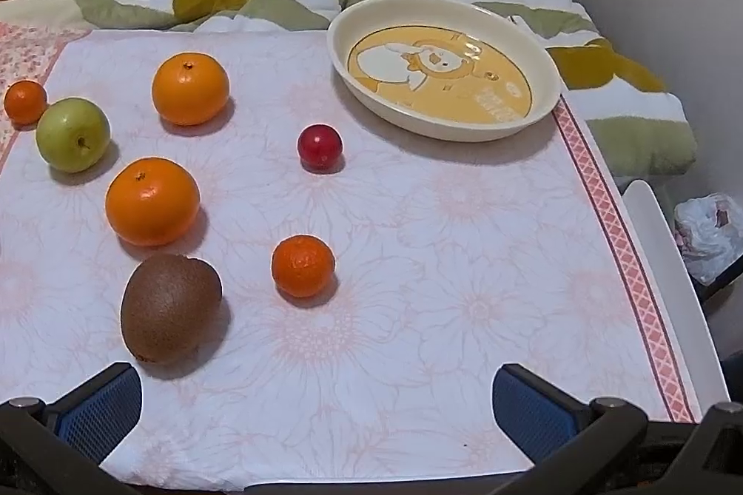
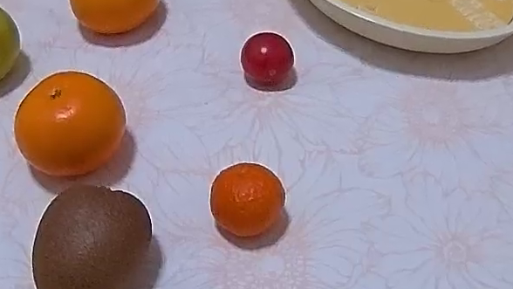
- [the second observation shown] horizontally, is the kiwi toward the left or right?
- Left.
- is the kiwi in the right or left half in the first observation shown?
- Left.
